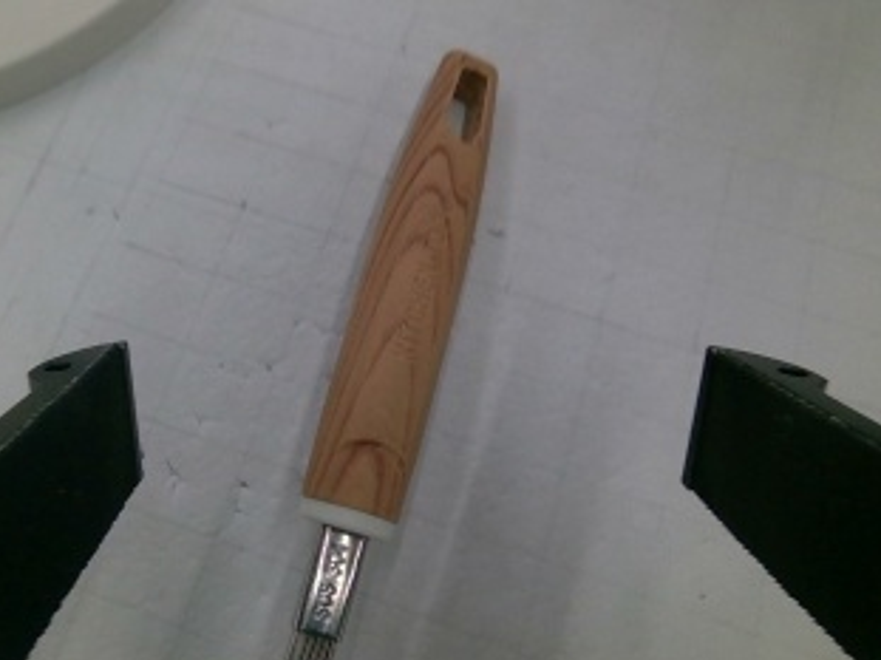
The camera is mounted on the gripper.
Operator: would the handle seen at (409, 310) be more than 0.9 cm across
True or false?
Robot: true
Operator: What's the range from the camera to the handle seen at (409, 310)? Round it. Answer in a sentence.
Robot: In camera coordinates, the handle seen at (409, 310) has a depth of 5 in.
